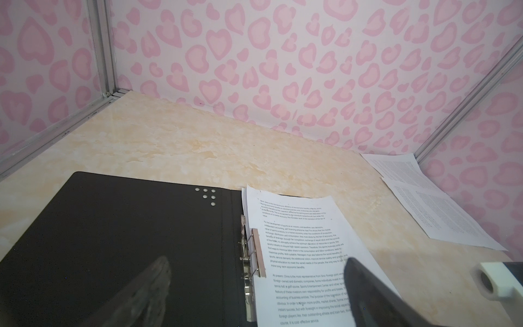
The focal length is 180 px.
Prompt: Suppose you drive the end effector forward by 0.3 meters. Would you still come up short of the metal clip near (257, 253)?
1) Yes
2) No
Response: 2

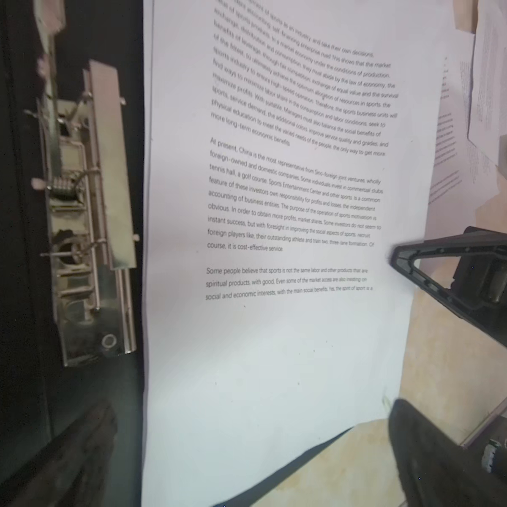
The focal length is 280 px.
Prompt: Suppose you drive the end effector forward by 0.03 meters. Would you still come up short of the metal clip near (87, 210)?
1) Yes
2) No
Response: 1

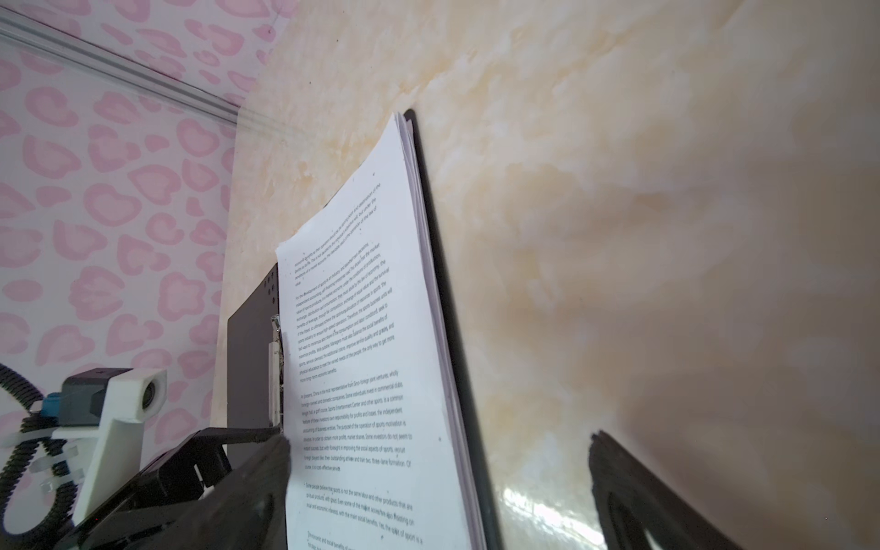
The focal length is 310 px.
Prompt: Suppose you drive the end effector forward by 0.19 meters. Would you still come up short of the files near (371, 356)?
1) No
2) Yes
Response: 1

